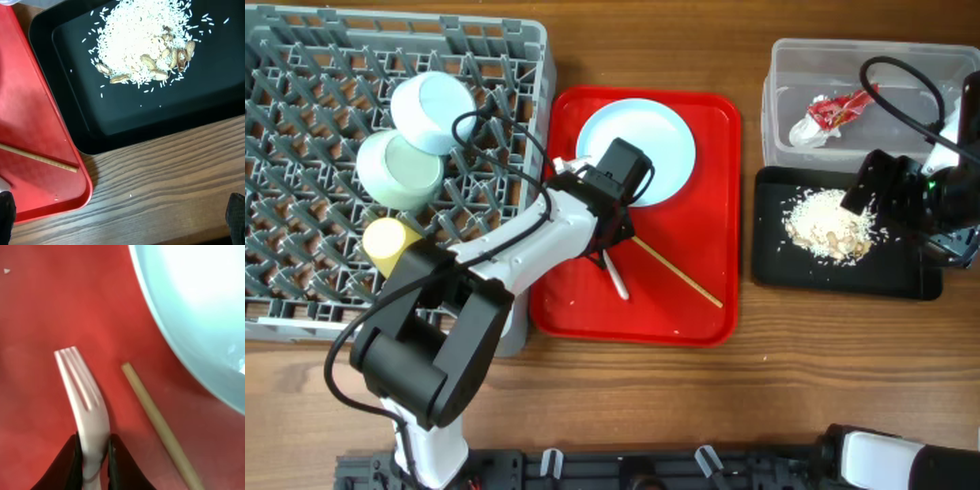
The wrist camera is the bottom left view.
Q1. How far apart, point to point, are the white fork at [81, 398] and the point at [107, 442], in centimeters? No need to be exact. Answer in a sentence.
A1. The segment joining the white fork at [81, 398] and the point at [107, 442] has a length of 2cm.

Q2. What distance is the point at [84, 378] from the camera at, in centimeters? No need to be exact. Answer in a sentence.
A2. From the lens, the point at [84, 378] is about 9cm away.

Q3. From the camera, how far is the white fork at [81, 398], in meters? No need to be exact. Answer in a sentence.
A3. In camera coordinates, the white fork at [81, 398] has a depth of 0.09m.

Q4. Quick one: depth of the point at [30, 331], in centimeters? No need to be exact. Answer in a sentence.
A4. The depth of the point at [30, 331] is 9cm.

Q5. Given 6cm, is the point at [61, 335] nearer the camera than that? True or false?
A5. false

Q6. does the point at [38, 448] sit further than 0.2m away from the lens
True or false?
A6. false

